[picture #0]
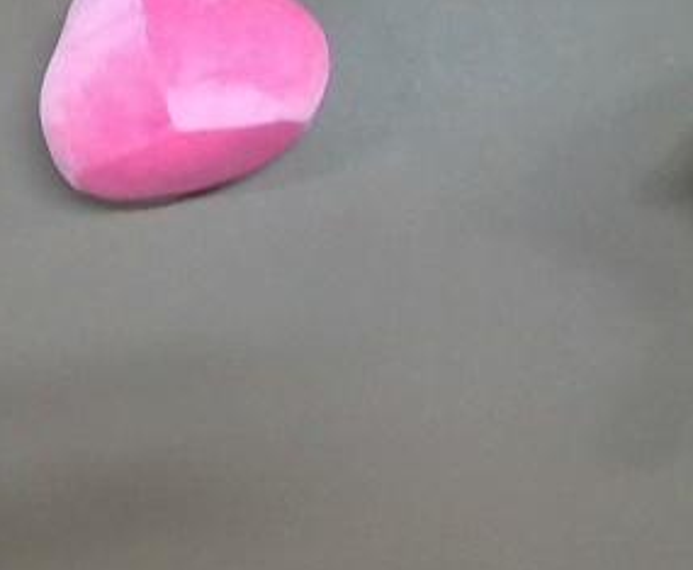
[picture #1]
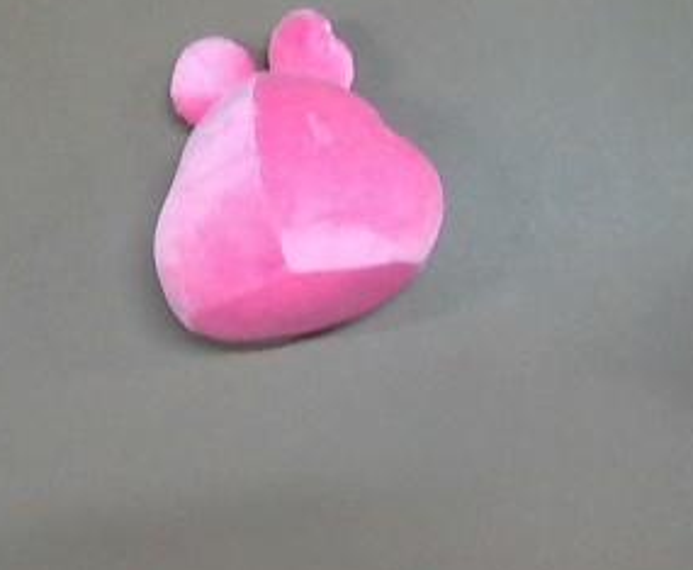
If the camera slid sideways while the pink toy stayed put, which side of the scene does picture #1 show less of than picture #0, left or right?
Right
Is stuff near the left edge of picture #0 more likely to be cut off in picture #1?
No
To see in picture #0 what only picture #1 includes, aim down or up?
Up
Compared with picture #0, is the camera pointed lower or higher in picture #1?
Higher
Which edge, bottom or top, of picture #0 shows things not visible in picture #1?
Bottom
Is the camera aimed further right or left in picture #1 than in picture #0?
Left
